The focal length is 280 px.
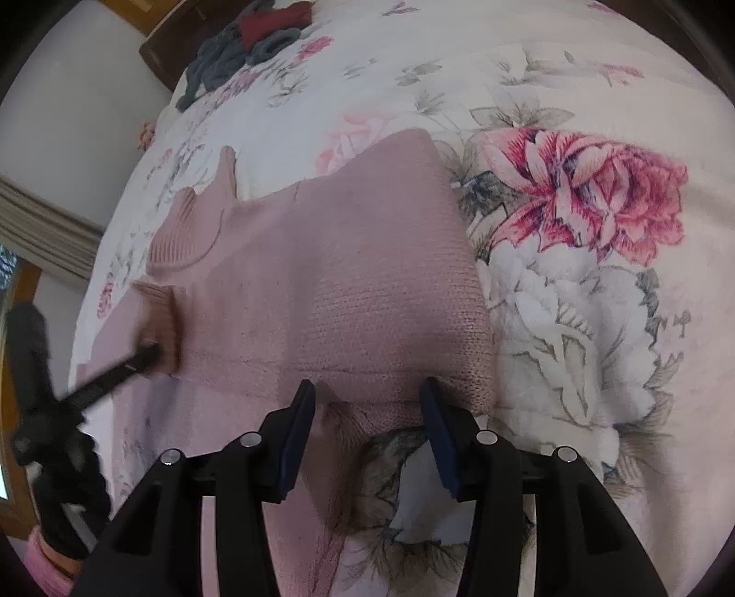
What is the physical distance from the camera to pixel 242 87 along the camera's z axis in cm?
44.7

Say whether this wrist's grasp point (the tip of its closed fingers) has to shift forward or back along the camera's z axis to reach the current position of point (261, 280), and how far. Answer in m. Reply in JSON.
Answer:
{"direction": "forward", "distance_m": 0.065}

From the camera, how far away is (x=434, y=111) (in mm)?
164

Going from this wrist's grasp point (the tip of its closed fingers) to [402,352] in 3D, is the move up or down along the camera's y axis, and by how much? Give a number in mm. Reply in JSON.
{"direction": "up", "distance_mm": 19}

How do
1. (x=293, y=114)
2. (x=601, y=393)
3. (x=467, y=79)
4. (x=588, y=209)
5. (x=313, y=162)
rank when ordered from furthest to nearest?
1. (x=293, y=114)
2. (x=313, y=162)
3. (x=467, y=79)
4. (x=588, y=209)
5. (x=601, y=393)

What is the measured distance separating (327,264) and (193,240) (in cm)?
24.5

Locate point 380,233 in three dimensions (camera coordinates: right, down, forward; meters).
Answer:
(0.006, -0.037, 0.128)

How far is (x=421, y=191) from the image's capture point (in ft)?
0.399

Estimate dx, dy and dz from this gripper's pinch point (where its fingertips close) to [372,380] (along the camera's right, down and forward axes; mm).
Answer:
(1, -6, -6)

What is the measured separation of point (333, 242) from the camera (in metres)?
0.146

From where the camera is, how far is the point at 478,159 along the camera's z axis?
129 mm

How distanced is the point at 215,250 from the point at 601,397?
31.3 centimetres

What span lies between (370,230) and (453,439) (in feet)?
0.326

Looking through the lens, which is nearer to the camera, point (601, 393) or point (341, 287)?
point (601, 393)

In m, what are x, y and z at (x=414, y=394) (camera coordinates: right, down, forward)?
(0.019, 0.034, 0.113)

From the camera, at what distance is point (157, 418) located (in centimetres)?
22.9

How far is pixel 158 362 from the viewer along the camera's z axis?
0.658ft

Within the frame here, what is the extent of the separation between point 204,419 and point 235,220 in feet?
0.596

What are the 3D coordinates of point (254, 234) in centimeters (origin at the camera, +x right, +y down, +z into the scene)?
(-9.6, -6.5, 21.9)

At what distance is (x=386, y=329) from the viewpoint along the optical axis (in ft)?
0.397

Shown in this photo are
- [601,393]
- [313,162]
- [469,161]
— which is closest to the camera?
[601,393]

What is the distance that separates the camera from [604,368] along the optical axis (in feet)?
0.251

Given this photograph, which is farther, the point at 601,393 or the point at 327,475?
the point at 327,475

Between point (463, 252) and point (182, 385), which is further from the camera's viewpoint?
point (182, 385)

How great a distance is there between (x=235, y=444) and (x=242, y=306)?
145 mm

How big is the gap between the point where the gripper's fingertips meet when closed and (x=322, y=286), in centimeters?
5.7

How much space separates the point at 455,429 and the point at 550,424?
0.135ft
